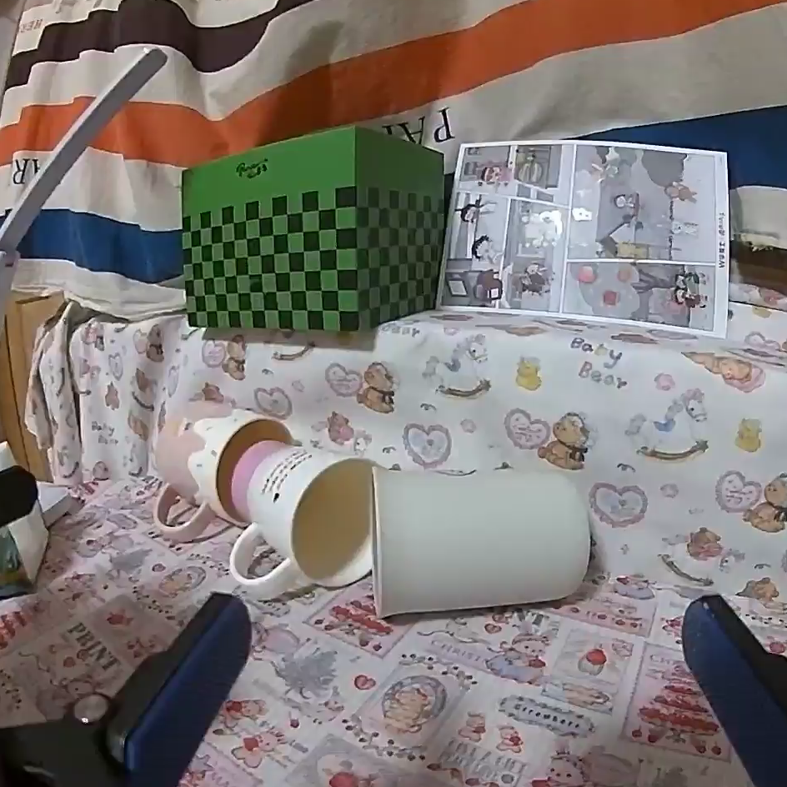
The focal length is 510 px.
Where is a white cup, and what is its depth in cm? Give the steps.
Position in the image: (497, 536)
Opposite edges: (481, 473), (481, 607)
Span in pixels = 607 - 473 = 134 px
Actual span ≈ 6.8 cm
Depth = focal length · actual span / span in pixels = 510 · 6.8 / 134 = 25.9 cm
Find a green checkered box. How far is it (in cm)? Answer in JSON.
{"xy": [321, 232], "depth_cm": 28.5}
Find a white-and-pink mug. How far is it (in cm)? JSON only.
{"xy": [205, 438], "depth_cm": 31.8}
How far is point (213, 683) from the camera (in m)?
0.081
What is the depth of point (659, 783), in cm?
16.4
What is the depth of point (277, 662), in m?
0.225
